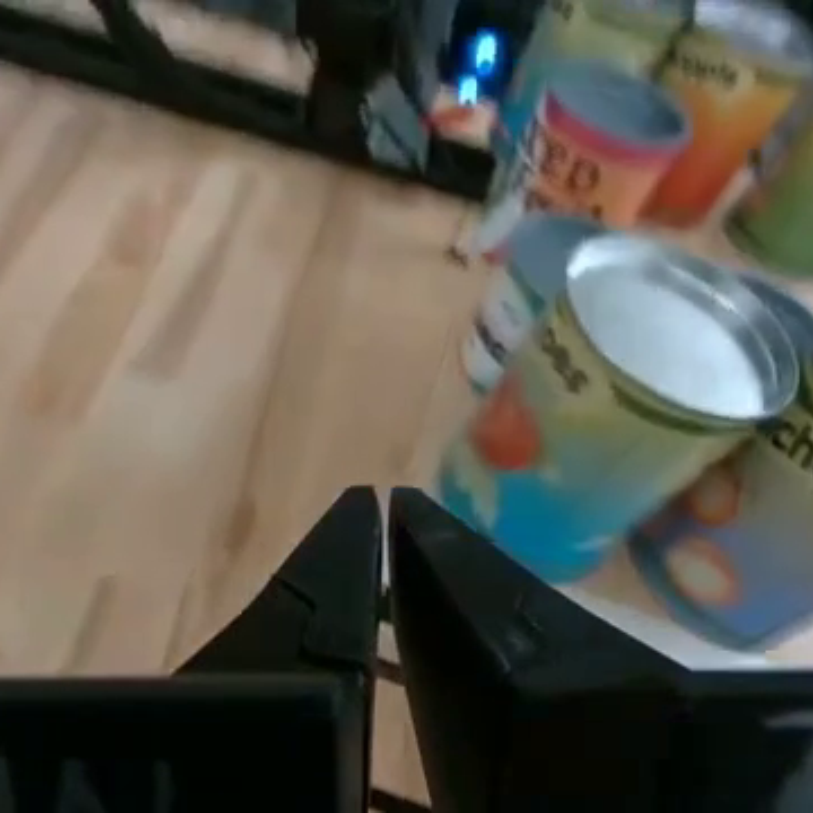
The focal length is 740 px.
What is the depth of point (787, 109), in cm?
36.0
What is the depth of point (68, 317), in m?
0.47
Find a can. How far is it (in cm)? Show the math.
Position in the image: (651, 369)
Edge pixels: (520, 347), (702, 469)
Apparent size = sqrt((702 - 520)**2 + (469 - 347)**2) = 219 px
Actual size ~ 5.8 cm
Depth = focal length * actual size / apparent size = 740 * 5.8 / 219 = 19.6 cm
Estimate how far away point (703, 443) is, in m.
0.19
